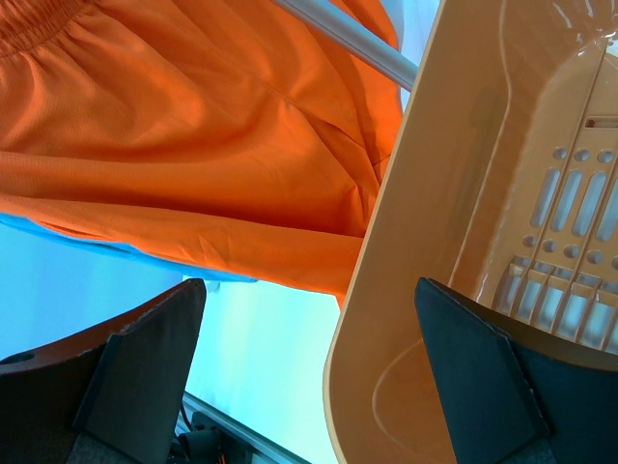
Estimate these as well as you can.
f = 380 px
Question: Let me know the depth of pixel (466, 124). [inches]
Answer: 11.2 inches

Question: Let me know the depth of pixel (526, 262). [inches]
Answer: 12.4 inches

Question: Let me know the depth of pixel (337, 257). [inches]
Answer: 14.7 inches

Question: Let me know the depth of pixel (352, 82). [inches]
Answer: 18.4 inches

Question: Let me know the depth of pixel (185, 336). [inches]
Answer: 5.0 inches

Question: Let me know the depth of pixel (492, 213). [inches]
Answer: 12.9 inches

